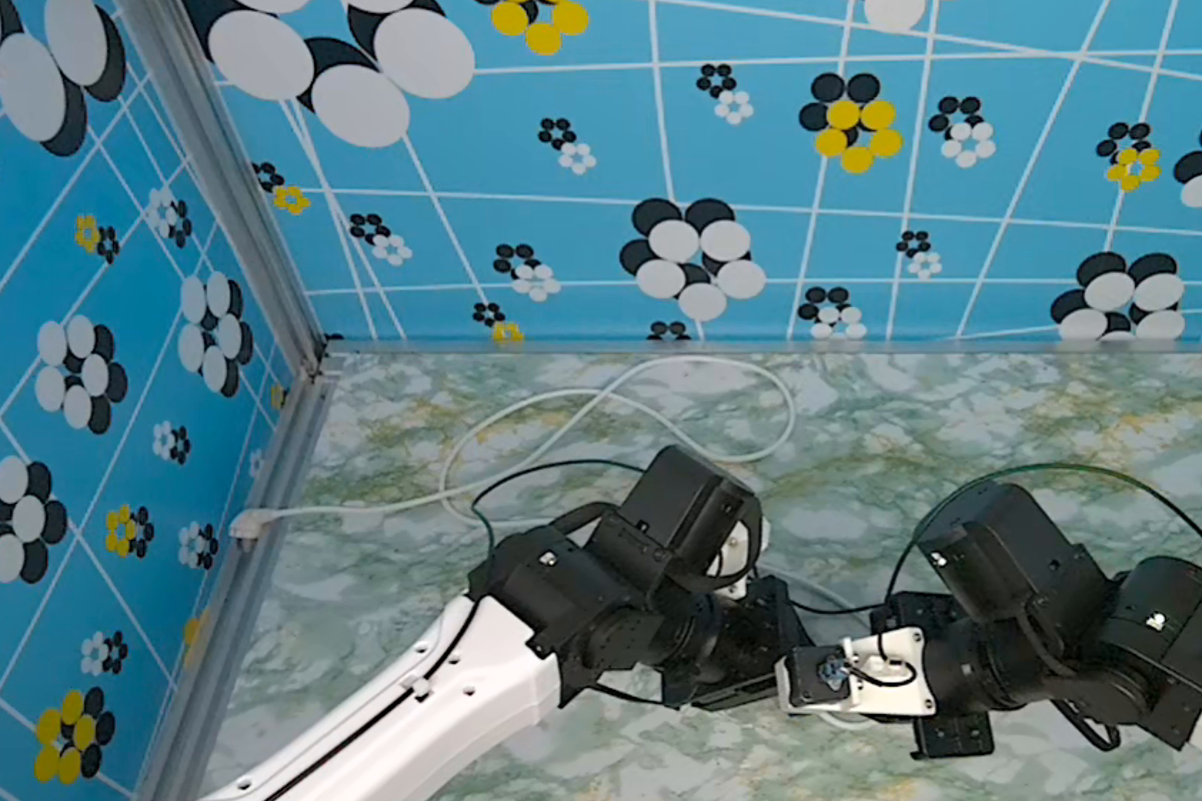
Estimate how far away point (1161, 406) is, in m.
1.171
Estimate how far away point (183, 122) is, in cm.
99.6
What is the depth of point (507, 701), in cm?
49.3
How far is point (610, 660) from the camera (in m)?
0.547
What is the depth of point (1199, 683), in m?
0.485
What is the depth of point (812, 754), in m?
0.920
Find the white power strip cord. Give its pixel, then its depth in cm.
(246, 526), 107.9 cm
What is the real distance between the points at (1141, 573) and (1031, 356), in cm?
71.7
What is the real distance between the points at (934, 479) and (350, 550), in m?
0.603
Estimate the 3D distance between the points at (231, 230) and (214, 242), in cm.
2.5
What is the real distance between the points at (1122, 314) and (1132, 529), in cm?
29.6
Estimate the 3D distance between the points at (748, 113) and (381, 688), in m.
0.736
